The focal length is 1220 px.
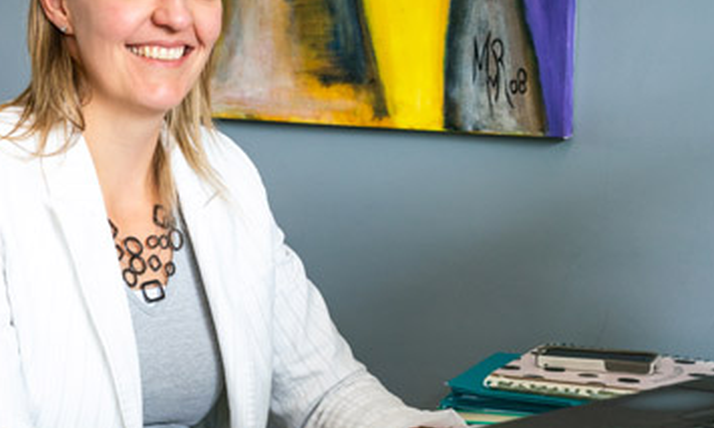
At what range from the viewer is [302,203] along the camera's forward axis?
236 centimetres

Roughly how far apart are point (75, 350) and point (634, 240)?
1.04 m

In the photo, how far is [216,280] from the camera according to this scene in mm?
1546

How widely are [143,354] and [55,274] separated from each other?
163 mm

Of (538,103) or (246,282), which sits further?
(538,103)

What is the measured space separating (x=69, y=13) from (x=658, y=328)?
1.10 m

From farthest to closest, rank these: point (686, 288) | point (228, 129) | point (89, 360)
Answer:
point (228, 129) > point (686, 288) > point (89, 360)

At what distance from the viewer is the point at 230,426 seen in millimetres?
1557

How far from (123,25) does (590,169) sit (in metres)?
0.92

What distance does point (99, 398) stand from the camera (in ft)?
4.55

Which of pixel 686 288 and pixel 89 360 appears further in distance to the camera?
pixel 686 288

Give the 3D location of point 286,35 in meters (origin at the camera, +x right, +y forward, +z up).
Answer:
(-0.13, 2.29, 0.34)

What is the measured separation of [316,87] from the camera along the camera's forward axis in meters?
2.28

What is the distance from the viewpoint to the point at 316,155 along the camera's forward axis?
233cm

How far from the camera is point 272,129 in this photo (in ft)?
7.77

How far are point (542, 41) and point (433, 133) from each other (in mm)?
270

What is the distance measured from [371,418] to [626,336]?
71 cm

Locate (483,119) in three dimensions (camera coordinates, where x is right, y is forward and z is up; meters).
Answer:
(0.22, 2.15, 0.17)

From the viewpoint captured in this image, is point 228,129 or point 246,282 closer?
point 246,282

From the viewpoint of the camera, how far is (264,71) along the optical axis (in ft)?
7.61

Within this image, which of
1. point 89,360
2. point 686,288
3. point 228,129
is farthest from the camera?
point 228,129

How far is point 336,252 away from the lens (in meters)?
2.33

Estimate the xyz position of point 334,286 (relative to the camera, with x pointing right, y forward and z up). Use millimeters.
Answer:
(-43, 2336, -138)
